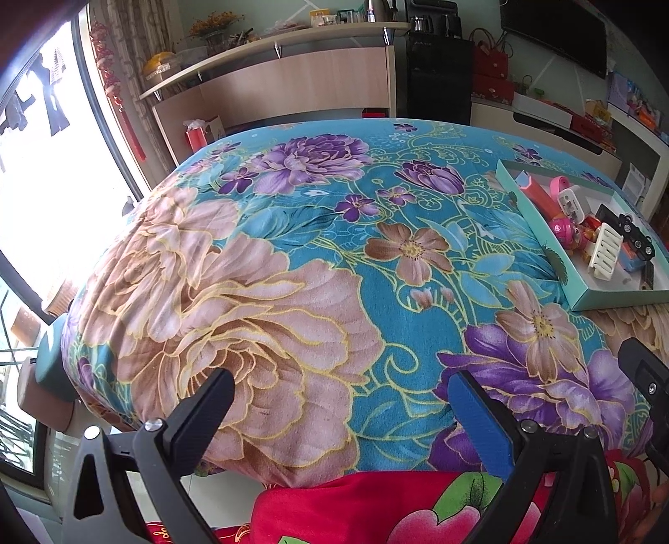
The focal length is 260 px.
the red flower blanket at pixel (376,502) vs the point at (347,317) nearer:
the red flower blanket at pixel (376,502)
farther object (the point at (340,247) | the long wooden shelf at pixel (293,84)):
the long wooden shelf at pixel (293,84)
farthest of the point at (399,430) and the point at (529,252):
the point at (529,252)
